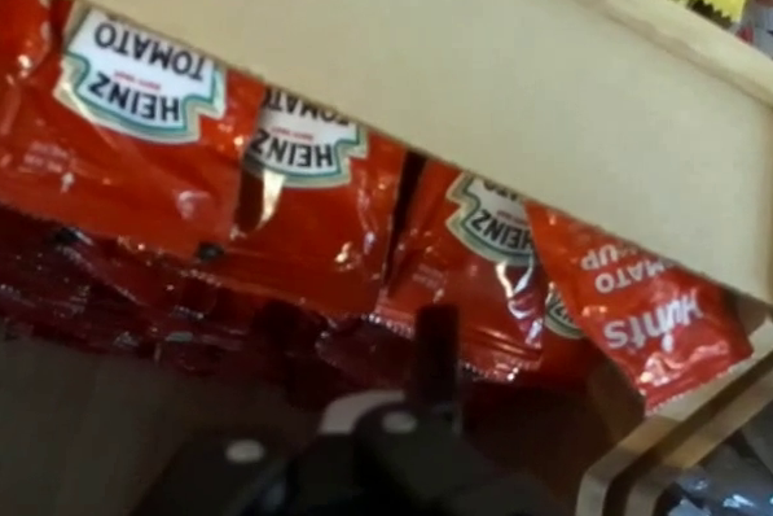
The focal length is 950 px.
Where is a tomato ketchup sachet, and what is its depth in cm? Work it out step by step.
Pixel: (654, 313)
Opposite edges: (582, 328), (666, 259)
Apparent span = √((666 − 582)² + (328 − 259)²) = 109 px
Physical span ≈ 1.9 cm
Distance = focal length × physical span / apparent span = 950 × 1.9 / 109 = 16.6 cm
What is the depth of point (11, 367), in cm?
24.6
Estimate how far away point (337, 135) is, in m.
0.16
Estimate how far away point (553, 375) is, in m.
0.22
